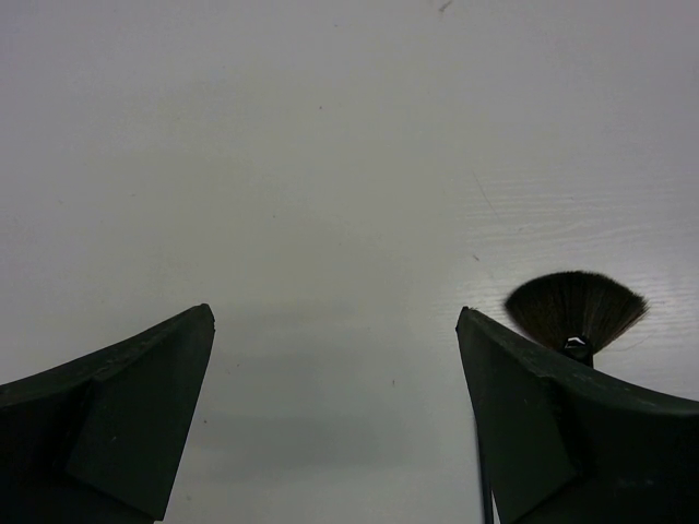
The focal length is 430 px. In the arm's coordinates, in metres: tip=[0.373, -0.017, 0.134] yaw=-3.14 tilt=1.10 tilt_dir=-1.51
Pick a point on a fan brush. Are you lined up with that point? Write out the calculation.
Fan brush: at (573, 311)
Where the gripper would land if lowered vertically: (365, 335)
Offset right in the picture ≈ 0.125 m
Offset up in the picture ≈ 0.012 m
Picture right, in the arm's axes = (cos(yaw), sin(yaw)) = (cos(-3.14), sin(-3.14)) = (-1.000, -0.002)
Picture up, in the arm's axes = (-sin(yaw), cos(yaw)) = (0.002, -1.000)
Move = offset right × picture right + offset up × picture up = 0.125 × (-1.000, -0.002) + 0.012 × (0.002, -1.000) = (-0.125, -0.012) m
New position = tip + move = (0.373, -0.017) + (-0.125, -0.012) = (0.248, -0.029) m
Length of the move = √((-0.125)² + (-0.012)²) = 0.126 m
Lined up (within 0.02 m)? 0.126 ≥ 0.02, so no
